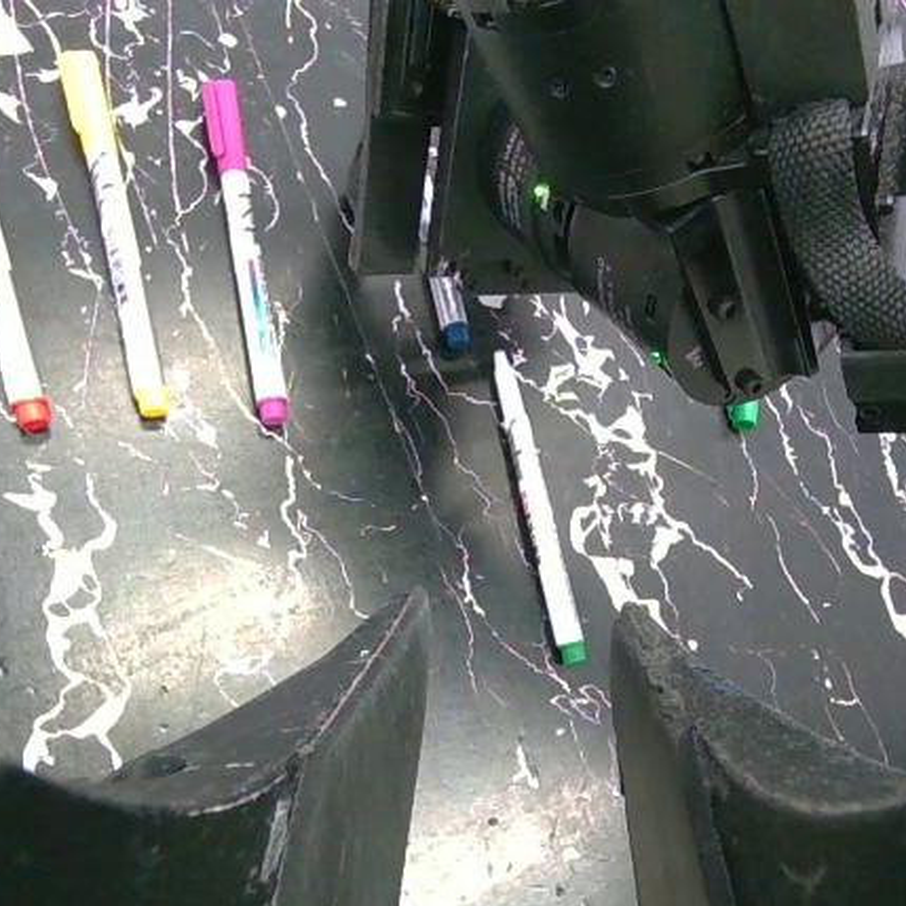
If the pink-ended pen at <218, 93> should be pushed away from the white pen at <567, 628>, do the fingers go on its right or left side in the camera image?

right

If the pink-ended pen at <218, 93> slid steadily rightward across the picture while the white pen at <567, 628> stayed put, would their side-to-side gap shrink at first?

yes

